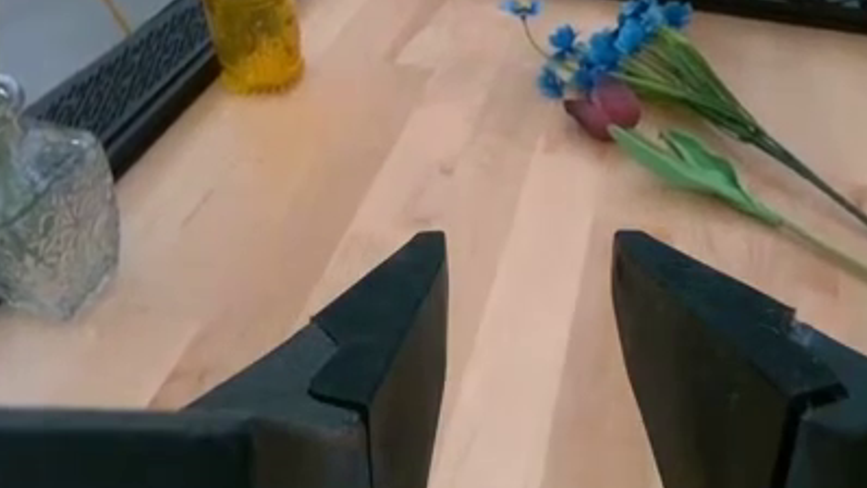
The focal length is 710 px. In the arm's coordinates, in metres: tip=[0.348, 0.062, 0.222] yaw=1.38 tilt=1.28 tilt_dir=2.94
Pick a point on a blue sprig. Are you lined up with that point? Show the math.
Blue sprig: pixel (621, 35)
Spot straight below the gripper: below the picture
Gap right in the picture ≈ 0.106 m
Gap up in the picture ≈ 0.391 m
Picture right, in the arm's axes = (cos(yaw), sin(yaw)) = (cos(1.38), sin(1.38)) = (0.190, 0.982)
Picture up, in the arm's axes = (-sin(yaw), cos(yaw)) = (-0.982, 0.190)
Move = gap right · picture right + gap up · picture up = 0.106 · (0.190, 0.982) + 0.391 · (-0.982, 0.190) = (-0.364, 0.178) m
Target = tip + move = (0.348, 0.062) + (-0.364, 0.178) = (-0.016, 0.240) m
Length of the move = √((-0.364)² + 0.178²) = 0.405 m
Lined up (within 0.02 m)? 0.405 ≥ 0.02, so no
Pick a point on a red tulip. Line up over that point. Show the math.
Red tulip: pixel (604, 110)
Spot straight below the gripper: below the picture
Gap right in the picture ≈ 0.086 m
Gap up in the picture ≈ 0.329 m
Picture right, in the arm's axes = (cos(yaw), sin(yaw)) = (cos(1.38), sin(1.38)) = (0.190, 0.982)
Picture up, in the arm's axes = (-sin(yaw), cos(yaw)) = (-0.982, 0.190)
Move = gap right · picture right + gap up · picture up = 0.086 · (0.190, 0.982) + 0.329 · (-0.982, 0.190) = (-0.307, 0.147) m
Target = tip + move = (0.348, 0.062) + (-0.307, 0.147) = (0.041, 0.209) m
Length of the move = √((-0.307)² + 0.147²) = 0.340 m
Already lined up (within 0.02 m)? 0.340 ≥ 0.02, so no
